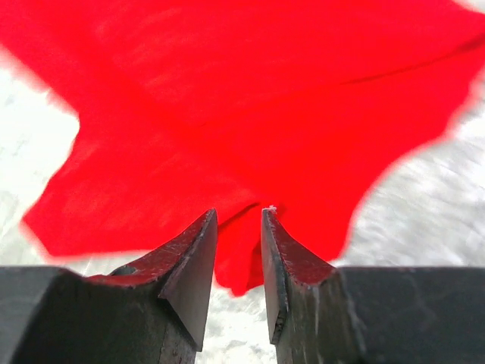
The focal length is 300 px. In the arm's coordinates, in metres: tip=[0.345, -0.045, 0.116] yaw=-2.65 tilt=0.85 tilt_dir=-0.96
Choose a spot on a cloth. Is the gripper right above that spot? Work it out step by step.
Cloth: at (238, 108)
Where the gripper would land: (258, 199)
Gap right in the picture ≈ -0.017 m
Gap up in the picture ≈ 0.074 m
Picture right, in the arm's axes = (cos(yaw), sin(yaw)) = (cos(-2.65), sin(-2.65)) = (-0.882, -0.472)
Picture up, in the arm's axes = (-sin(yaw), cos(yaw)) = (0.472, -0.882)
Move = gap right × picture right + gap up × picture up = -0.017 × (-0.882, -0.472) + 0.074 × (0.472, -0.882) = (0.050, -0.057) m
Goal = tip + move = (0.345, -0.045) + (0.050, -0.057) = (0.395, -0.102) m
Length of the move = √(0.050² + (-0.057)²) = 0.076 m
Lined up (within 0.02 m)? 0.076 ≥ 0.02, so no
